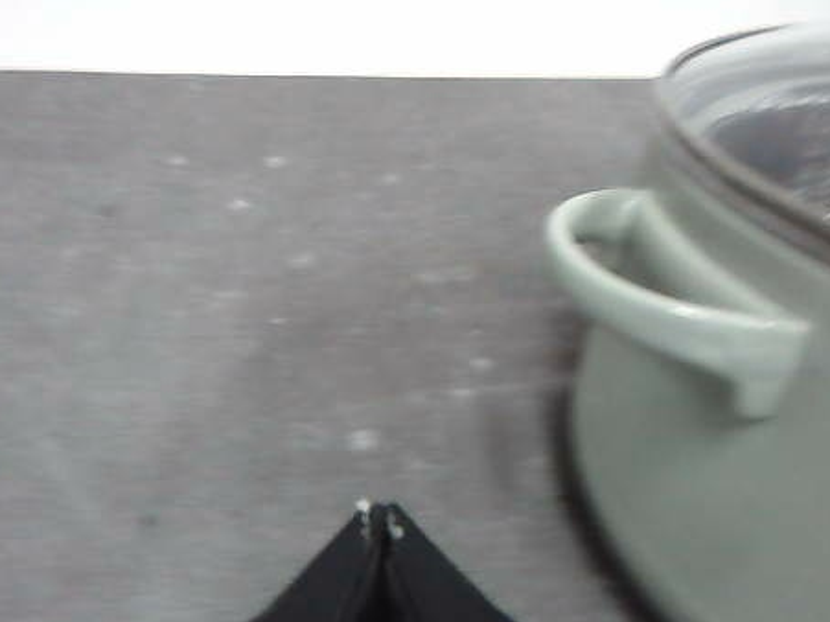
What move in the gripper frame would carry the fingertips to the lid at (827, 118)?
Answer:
right 0.160 meters, then up 0.049 meters, then forward 0.197 meters
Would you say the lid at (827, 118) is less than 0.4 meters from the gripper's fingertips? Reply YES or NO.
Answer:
YES
